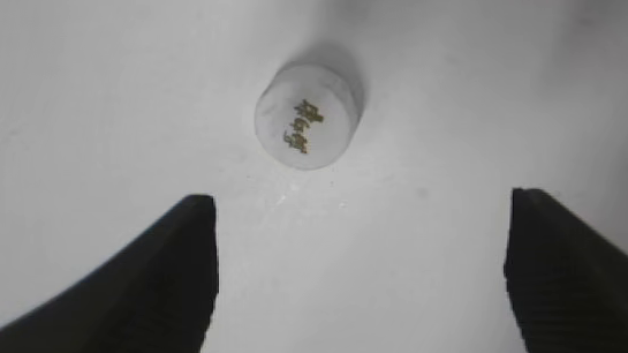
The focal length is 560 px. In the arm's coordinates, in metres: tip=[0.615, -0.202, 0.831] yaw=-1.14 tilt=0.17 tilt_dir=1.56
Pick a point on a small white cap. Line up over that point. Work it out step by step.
Small white cap: pixel (305, 118)
Where the gripper would land: (388, 132)
Error right in the picture: about -0.023 m
Error up in the picture: about 0.008 m
Picture right, in the arm's axes = (cos(yaw), sin(yaw)) = (cos(-1.14), sin(-1.14)) = (0.418, -0.909)
Picture up, in the arm's axes = (-sin(yaw), cos(yaw)) = (0.909, 0.418)
Move = error right * picture right + error up * picture up = -0.023 * (0.418, -0.909) + 0.008 * (0.909, 0.418) = (-0.002, 0.024) m
Goal = tip + move = (0.615, -0.202) + (-0.002, 0.024) = (0.613, -0.178) m
Distance to move = sqrt((-0.002)^2 + 0.024^2) = 0.024 m
Already lined up (within 0.02 m)? 0.024 >= 0.02, so no
